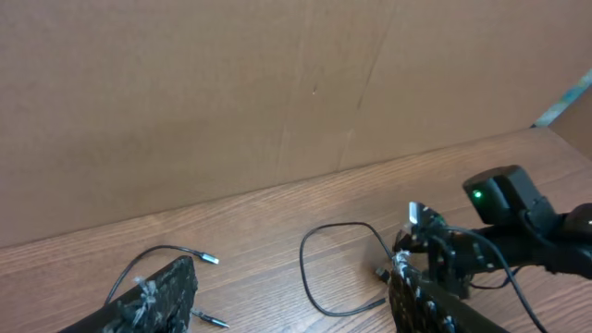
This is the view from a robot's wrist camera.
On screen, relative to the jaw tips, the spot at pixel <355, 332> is lower.
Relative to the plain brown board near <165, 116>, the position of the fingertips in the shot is lower.
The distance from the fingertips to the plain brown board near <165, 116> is 37.5 cm.
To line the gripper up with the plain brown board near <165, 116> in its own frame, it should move 18.0 cm to the left and 4.5 cm down.
